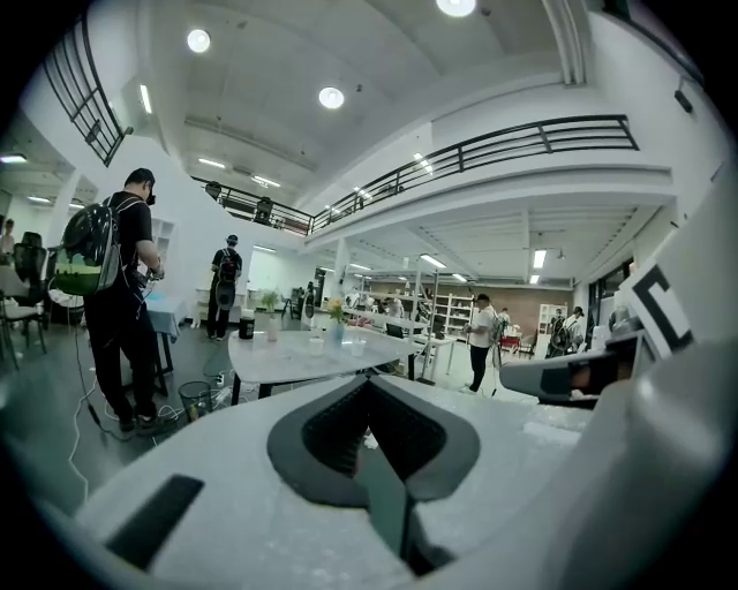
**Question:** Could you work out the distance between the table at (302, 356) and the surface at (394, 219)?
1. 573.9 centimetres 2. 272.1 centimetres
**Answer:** 2

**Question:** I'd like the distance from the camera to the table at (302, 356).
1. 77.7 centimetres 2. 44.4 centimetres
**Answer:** 1

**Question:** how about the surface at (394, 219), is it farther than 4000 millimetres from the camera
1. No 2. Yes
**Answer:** 1

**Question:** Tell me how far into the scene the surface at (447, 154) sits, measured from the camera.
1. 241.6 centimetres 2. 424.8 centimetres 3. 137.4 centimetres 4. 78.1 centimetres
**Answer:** 1

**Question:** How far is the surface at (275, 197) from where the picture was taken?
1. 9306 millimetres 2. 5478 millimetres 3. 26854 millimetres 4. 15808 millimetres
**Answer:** 2

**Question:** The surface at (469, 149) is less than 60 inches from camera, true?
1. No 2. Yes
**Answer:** 1

